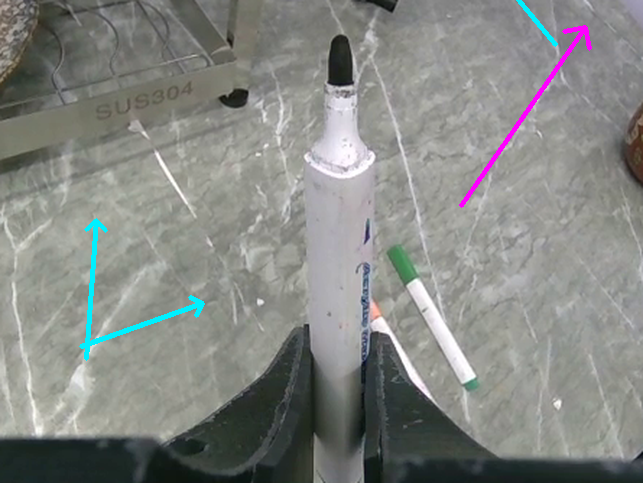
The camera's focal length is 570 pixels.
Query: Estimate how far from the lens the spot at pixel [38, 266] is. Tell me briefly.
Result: 37 cm, roughly.
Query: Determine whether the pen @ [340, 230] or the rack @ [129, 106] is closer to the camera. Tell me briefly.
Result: The pen, I think.
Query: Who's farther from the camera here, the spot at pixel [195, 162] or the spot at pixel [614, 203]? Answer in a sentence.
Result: That's the spot at pixel [614, 203].
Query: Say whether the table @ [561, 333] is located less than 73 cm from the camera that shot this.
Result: Yes
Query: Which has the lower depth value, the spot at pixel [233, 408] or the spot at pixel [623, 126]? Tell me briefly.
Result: The spot at pixel [233, 408].
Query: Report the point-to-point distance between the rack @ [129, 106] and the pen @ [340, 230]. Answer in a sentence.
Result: My estimate is 31 cm.
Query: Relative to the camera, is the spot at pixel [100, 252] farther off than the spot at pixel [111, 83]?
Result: No
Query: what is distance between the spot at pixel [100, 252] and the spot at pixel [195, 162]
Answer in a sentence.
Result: I get 10 cm.
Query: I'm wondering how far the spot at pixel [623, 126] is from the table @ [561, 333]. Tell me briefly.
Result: Roughly 27 cm.
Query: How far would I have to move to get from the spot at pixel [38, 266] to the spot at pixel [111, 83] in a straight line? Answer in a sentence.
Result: That's roughly 15 cm.
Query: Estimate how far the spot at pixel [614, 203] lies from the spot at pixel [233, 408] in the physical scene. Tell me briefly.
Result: Somewhere around 54 cm.
